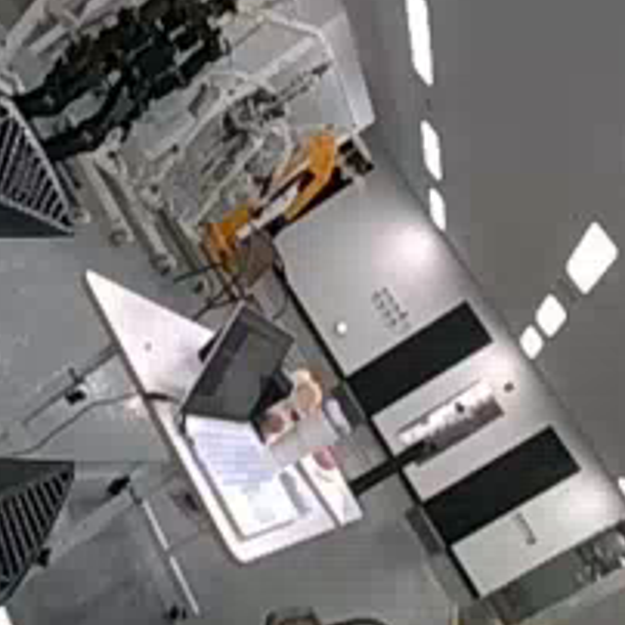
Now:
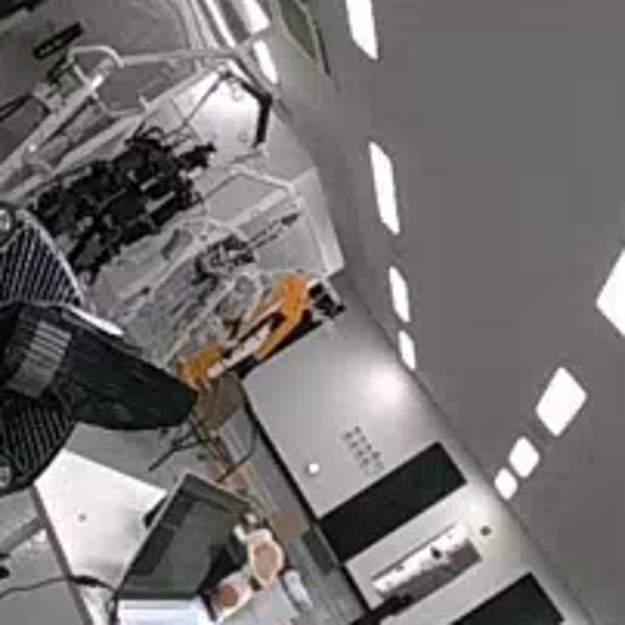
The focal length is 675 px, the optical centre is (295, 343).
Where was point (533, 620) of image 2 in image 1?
[551, 469]
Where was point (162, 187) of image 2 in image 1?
[190, 36]
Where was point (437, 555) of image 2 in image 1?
[461, 410]
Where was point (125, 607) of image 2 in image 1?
[191, 420]
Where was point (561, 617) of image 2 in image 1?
[577, 466]
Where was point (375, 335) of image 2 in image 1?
[405, 194]
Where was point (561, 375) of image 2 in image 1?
[593, 231]
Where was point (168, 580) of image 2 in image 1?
[225, 402]
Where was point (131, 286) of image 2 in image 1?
[160, 144]
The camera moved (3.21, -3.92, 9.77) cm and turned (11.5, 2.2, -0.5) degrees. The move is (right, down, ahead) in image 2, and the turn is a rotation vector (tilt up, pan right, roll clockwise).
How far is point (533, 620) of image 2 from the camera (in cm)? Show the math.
Same point in image 1: (551, 469)
Lens distortion: small
With the camera's turn undone = (551, 469) rotated by (-11.5, -2.2, 0.5) degrees = (534, 616)
Disparity in y = 616 - 620 = -4 px, too small to triangulate
Estimated depth ≈ 864.8 cm
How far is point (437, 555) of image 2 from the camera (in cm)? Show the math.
Same point in image 1: (461, 410)
Lens distortion: small
With the camera's turn undone = (461, 410) rotated by (-11.5, -2.2, 0.5) degrees = (439, 552)
Disparity in y = 552 - 555 = -3 px, too small to triangulate
Estimated depth ≈ 867.8 cm
